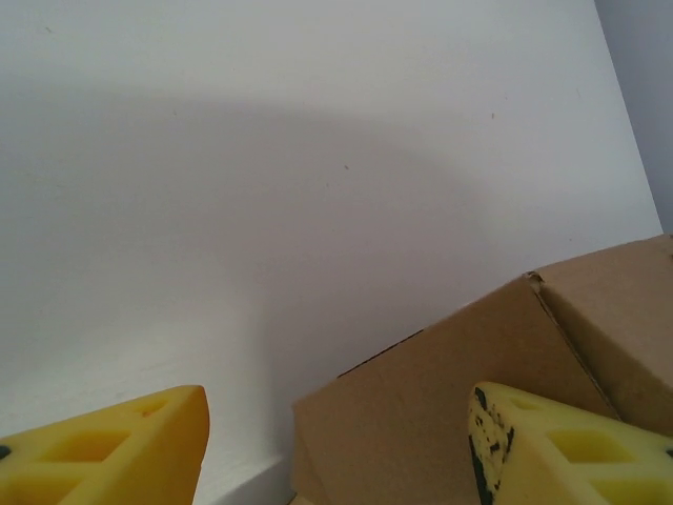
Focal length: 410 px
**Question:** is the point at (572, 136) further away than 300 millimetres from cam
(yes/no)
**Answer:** Yes.

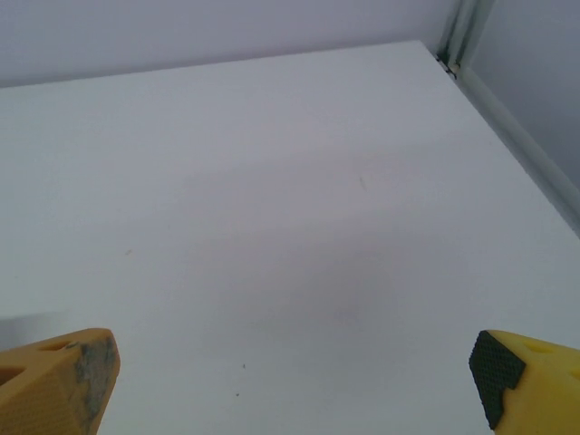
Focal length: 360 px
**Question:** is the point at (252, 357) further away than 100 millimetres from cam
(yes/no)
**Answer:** Yes.

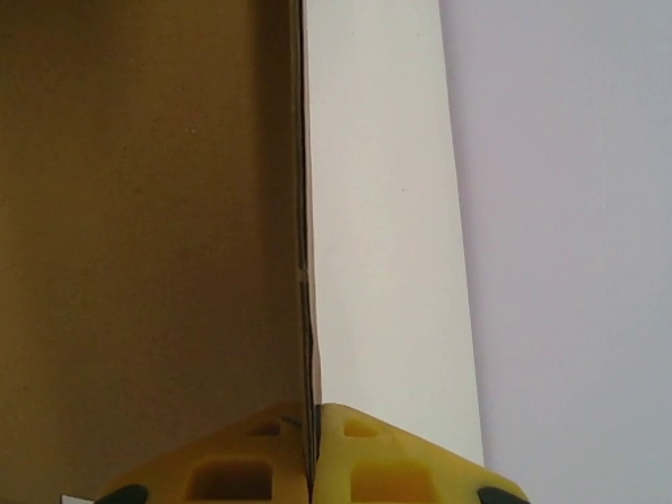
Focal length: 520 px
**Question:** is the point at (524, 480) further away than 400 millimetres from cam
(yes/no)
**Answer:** Yes.

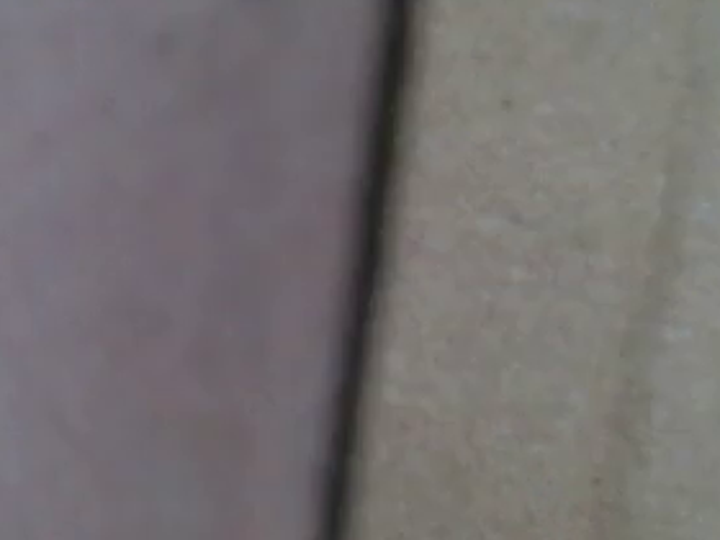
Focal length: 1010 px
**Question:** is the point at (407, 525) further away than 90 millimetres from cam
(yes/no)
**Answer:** No.

